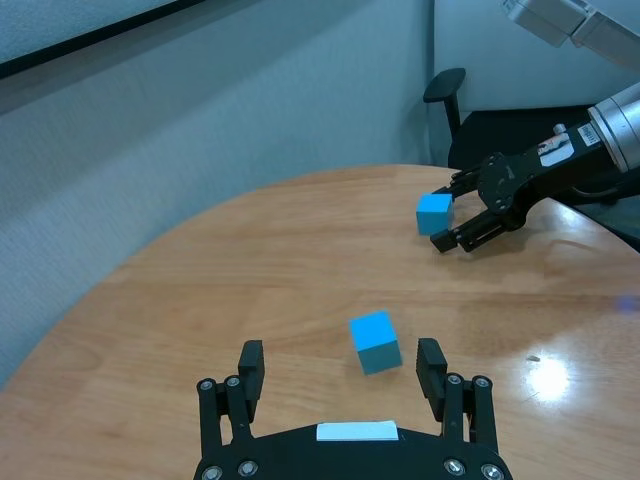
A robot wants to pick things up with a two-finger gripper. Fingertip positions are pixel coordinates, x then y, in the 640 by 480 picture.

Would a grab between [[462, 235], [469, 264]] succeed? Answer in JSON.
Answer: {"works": true}

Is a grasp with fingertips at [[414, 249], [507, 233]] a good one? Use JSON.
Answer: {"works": true}

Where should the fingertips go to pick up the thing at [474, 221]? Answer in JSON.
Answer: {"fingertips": [[420, 256], [511, 236]]}

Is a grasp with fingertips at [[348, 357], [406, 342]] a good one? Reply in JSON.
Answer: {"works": true}

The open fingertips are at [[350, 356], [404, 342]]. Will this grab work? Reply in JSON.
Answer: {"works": true}

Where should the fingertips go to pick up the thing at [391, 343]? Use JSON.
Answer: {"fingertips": [[344, 357], [410, 341]]}

